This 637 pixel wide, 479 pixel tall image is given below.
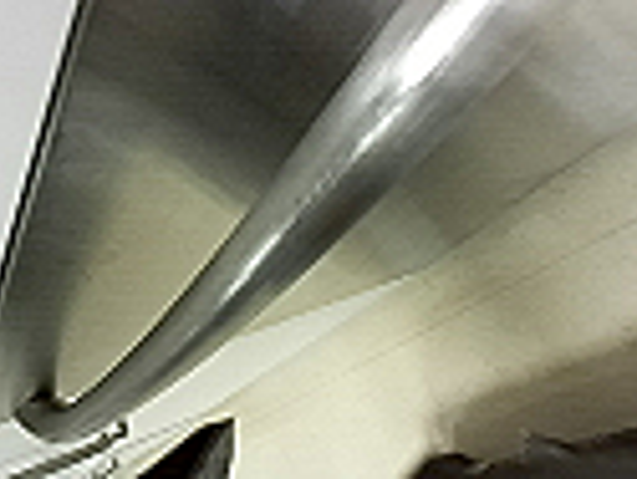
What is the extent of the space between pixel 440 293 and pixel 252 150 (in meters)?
0.79

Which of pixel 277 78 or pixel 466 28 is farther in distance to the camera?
pixel 277 78

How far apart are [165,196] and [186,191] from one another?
1.0 centimetres

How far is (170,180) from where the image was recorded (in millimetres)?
213

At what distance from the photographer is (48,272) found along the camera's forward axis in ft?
0.71

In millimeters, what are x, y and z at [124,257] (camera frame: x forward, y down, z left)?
(248, 10, 106)

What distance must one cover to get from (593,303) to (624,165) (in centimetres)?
22.2

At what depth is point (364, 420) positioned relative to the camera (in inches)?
44.37

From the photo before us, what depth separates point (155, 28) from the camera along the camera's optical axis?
14.4cm

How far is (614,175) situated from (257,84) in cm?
71.9

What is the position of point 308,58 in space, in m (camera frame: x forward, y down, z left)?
(0.186, -0.073, 0.004)

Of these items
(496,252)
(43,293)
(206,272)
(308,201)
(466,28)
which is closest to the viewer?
(466,28)

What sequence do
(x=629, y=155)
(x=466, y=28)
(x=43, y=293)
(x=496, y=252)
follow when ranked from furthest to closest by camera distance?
(x=496, y=252) > (x=629, y=155) > (x=43, y=293) > (x=466, y=28)

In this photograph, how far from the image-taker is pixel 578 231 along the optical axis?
762 mm

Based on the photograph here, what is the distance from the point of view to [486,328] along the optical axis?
0.88 meters

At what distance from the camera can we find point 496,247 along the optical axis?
0.85m

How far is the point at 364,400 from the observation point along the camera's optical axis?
3.668 feet

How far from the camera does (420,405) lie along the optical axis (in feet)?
3.31

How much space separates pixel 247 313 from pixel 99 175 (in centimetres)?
8.3

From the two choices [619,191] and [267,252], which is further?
[619,191]

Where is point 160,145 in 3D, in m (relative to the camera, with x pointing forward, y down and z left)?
(0.190, -0.039, 0.066)

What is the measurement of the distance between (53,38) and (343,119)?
0.08 m

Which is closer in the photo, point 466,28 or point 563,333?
point 466,28
